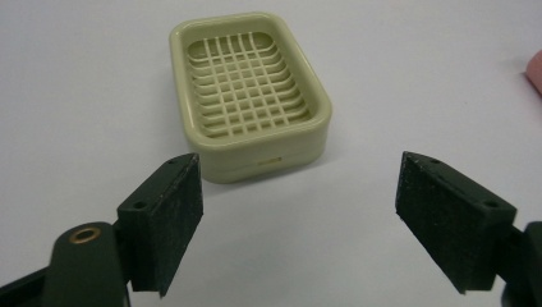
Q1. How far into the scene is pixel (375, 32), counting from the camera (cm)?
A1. 25.9cm

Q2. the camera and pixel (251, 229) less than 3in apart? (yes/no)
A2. no

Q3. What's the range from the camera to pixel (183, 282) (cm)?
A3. 13.6cm

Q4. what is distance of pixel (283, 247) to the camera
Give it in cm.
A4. 14.6cm

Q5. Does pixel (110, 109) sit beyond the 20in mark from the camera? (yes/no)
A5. no

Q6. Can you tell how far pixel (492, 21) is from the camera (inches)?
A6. 10.8in

